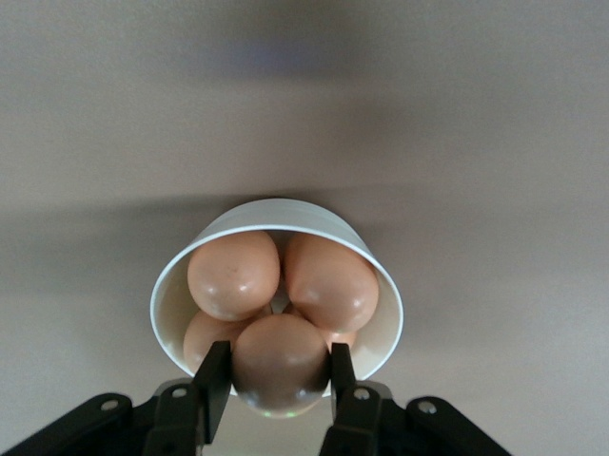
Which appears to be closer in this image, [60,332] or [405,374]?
[60,332]

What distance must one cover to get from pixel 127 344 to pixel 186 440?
194 millimetres

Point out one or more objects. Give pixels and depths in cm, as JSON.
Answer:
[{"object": "egg", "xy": [280, 360], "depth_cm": 13.7}]

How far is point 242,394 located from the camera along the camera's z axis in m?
0.141

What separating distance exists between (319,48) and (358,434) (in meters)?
0.144

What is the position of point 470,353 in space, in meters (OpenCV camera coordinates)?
(0.120, 0.092, 0.269)

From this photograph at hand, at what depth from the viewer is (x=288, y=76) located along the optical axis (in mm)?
162

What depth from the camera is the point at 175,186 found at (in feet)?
0.622

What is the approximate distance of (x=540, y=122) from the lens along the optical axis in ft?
0.575

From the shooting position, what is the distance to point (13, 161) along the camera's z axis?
0.180m

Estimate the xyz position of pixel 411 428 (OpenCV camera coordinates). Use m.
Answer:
(0.030, 0.057, 0.105)

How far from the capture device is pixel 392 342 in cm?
18.3

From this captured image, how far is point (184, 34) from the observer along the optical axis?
0.498 ft

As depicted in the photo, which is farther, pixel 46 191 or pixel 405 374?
pixel 405 374

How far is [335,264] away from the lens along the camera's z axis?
0.534ft

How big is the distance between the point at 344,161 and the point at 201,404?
124 mm

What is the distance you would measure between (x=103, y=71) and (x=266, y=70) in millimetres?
71

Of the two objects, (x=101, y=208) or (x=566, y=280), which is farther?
(x=566, y=280)
